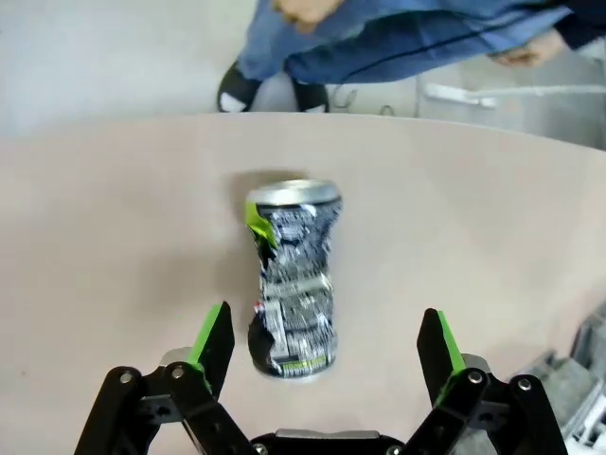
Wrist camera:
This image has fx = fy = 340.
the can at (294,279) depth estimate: 7.0 in.
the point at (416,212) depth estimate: 10.1 in.
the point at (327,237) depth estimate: 7.2 in.
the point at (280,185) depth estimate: 6.7 in.
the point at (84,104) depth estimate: 31.9 in.
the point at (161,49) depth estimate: 34.0 in.
